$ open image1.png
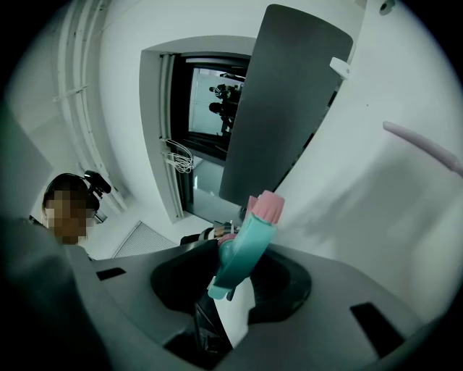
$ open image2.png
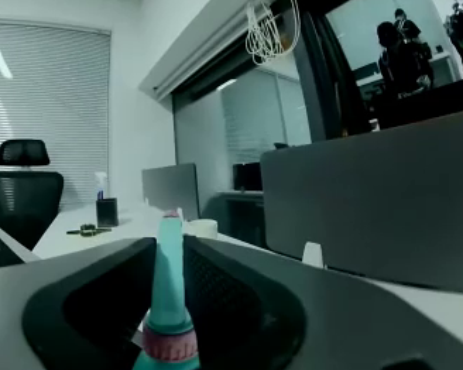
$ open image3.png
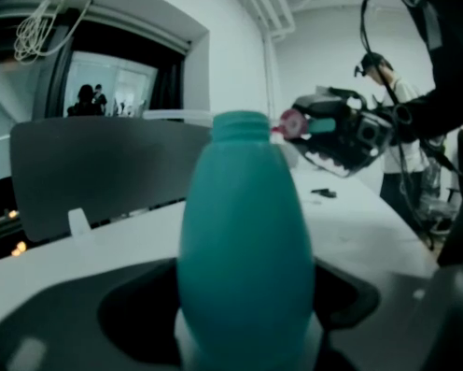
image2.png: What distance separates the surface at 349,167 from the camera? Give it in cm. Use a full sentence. Relative to the camera, the surface at 349,167 sits at a depth of 36.2cm.
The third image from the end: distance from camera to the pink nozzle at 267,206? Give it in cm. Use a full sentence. From where the picture was taken, the pink nozzle at 267,206 is about 6.4cm away.
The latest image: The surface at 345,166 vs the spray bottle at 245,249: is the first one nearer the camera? no
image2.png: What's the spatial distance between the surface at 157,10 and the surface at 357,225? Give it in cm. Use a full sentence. The distance of the surface at 157,10 from the surface at 357,225 is about 177.8cm.
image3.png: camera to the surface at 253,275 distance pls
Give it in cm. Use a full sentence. The surface at 253,275 lies at roughly 5.1cm from the camera.
